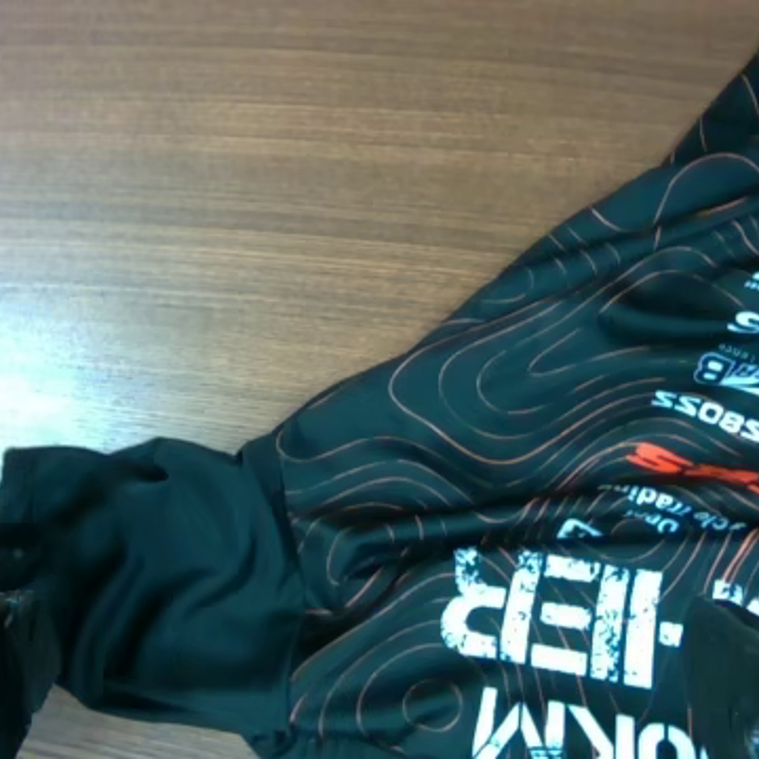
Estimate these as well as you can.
How much does the wrist need to advance for the fingertips to be even with the black garment at pixel (717,410)? Measure in mm. Roughly is fine.
222 millimeters
Align with the black garment at pixel (717,410): left or right?
right
